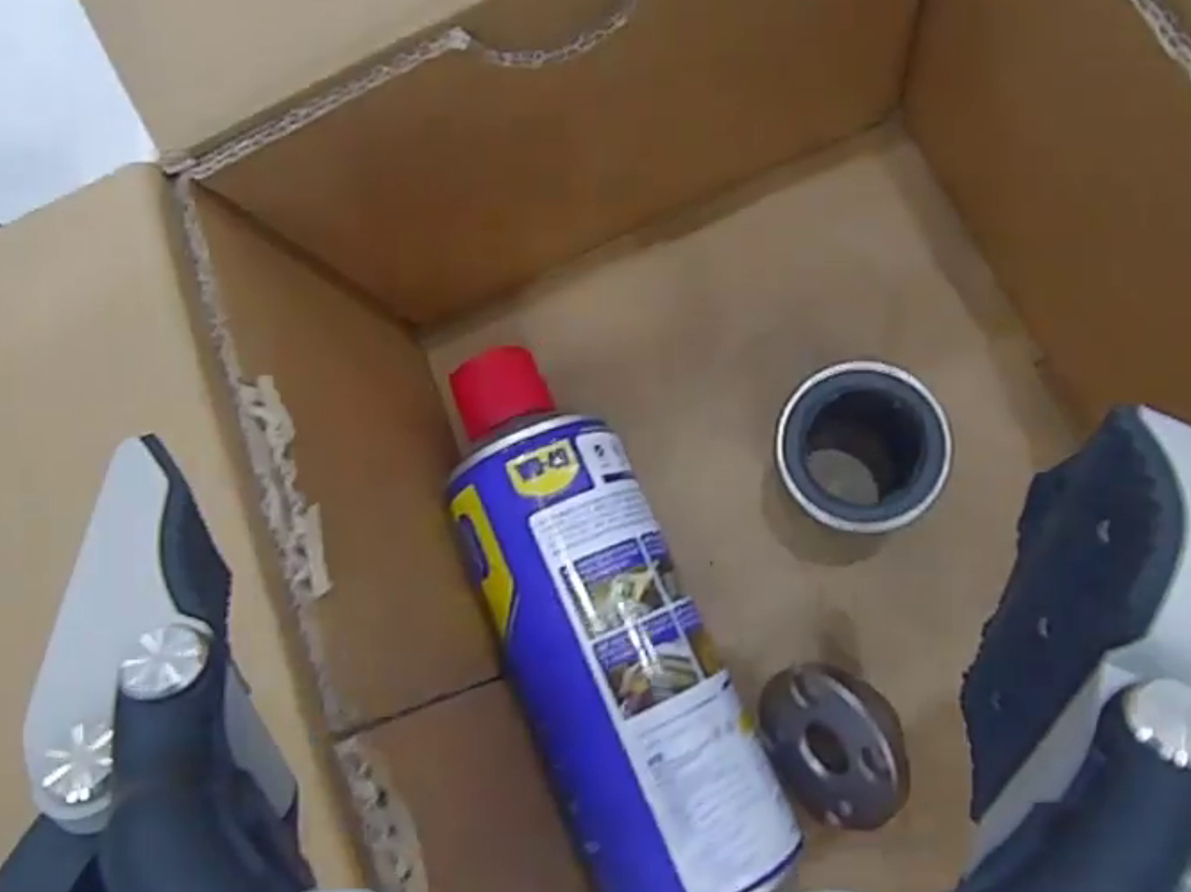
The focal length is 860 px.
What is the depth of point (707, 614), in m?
0.314
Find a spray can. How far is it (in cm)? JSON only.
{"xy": [673, 801], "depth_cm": 24.6}
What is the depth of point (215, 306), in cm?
20.9
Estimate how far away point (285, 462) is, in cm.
20.4
